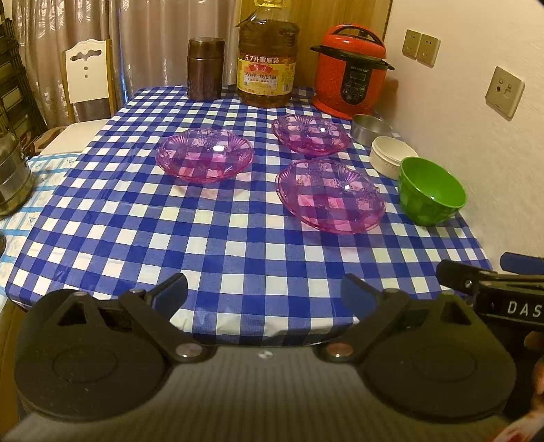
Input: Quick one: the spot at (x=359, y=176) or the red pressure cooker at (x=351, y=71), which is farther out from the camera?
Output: the red pressure cooker at (x=351, y=71)
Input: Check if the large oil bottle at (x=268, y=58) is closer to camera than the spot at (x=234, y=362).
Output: nope
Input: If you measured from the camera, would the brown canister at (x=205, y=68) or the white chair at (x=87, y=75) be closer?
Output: the brown canister
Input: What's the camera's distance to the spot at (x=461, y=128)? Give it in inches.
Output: ~17.7 in
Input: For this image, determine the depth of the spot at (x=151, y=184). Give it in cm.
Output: ~42.3 cm
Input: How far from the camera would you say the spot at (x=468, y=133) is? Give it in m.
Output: ~0.431 m
